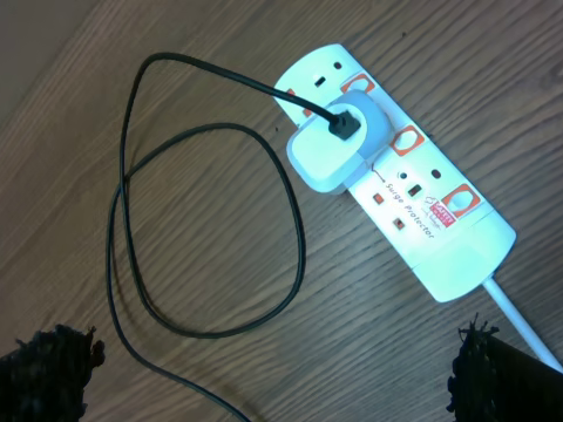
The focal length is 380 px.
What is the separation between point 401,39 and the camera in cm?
29.3

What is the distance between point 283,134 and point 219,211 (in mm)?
91

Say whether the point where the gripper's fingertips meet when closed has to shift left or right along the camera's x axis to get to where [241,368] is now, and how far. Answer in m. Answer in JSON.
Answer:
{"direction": "left", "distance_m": 0.034}

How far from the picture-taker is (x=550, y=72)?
25.3 cm

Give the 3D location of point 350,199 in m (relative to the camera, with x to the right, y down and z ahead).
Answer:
(0.054, -0.009, 0.303)

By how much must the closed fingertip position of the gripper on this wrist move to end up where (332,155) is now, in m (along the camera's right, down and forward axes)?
(0.035, -0.071, 0.153)

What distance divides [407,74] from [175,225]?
24.5cm

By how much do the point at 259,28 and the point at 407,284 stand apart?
25.5 cm

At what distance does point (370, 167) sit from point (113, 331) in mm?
311

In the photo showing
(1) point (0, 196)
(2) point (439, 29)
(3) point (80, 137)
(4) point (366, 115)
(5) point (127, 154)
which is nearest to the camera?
(4) point (366, 115)

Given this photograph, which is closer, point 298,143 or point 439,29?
point 298,143

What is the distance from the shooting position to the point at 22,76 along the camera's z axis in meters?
0.46

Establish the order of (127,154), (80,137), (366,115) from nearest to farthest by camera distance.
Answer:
(366,115) → (127,154) → (80,137)

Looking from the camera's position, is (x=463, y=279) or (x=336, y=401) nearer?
(x=463, y=279)

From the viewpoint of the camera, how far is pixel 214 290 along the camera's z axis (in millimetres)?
349

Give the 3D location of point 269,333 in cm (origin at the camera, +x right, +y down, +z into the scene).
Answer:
(-1.0, 10.4, 32.4)

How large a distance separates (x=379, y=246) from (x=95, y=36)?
392 mm

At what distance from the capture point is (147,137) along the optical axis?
39.1cm

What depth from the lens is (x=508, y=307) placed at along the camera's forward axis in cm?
24.7

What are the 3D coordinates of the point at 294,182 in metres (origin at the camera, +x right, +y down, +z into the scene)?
(0.011, -0.024, 0.322)

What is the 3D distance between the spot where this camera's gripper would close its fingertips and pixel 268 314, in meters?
0.24

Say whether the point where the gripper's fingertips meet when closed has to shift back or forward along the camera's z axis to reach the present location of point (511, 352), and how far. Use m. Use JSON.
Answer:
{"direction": "back", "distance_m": 0.017}

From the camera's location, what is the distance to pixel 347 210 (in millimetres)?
303

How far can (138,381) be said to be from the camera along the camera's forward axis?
377mm

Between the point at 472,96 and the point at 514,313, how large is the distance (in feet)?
0.49

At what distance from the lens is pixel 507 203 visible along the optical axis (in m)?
0.26

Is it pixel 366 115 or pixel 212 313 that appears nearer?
pixel 366 115
